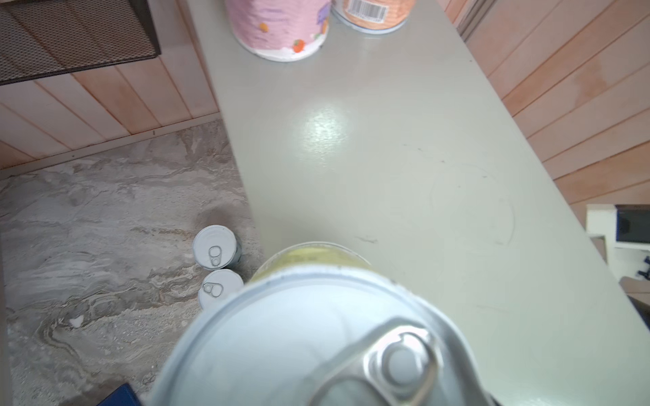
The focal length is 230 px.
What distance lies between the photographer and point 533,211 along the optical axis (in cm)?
15.8

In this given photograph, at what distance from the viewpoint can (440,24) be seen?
0.199m

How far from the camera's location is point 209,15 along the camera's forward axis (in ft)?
0.561

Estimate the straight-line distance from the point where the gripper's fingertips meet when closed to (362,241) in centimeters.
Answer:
6.0

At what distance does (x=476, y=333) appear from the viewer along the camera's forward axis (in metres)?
0.131

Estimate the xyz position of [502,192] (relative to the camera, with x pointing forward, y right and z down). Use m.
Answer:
(0.160, 0.129, -0.012)

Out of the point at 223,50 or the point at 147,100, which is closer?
the point at 223,50

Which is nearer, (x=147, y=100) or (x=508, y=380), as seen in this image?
(x=508, y=380)

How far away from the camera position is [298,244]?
5.17 inches

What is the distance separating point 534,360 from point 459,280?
57mm

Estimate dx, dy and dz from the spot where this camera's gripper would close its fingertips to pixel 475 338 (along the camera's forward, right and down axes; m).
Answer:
(0.036, 0.091, 0.018)

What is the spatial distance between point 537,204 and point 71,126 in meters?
0.732

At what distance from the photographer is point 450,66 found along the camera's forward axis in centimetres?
18.7

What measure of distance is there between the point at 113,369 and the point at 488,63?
1.082 meters

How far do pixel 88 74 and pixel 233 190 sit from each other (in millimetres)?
299

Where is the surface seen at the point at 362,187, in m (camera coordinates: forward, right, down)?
(0.147, 0.028, -0.013)

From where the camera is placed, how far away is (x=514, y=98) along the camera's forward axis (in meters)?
0.615

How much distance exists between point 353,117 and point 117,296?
0.515 meters

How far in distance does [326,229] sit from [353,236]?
0.017 meters

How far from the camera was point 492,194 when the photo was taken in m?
0.158

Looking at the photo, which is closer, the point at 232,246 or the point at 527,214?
the point at 527,214

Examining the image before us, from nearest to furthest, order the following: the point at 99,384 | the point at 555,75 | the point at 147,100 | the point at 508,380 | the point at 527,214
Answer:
the point at 508,380 < the point at 527,214 < the point at 99,384 < the point at 147,100 < the point at 555,75

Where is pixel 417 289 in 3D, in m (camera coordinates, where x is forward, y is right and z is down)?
(0.133, 0.058, 0.044)

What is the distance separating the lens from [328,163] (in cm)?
14.9

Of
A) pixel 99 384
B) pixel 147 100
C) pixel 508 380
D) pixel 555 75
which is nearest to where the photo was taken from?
pixel 508 380

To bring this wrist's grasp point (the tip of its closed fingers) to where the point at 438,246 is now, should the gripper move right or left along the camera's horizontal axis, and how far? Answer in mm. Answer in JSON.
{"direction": "right", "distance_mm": 76}

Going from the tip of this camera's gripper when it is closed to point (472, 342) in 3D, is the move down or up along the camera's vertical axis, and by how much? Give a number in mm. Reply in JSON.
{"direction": "down", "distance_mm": 20}
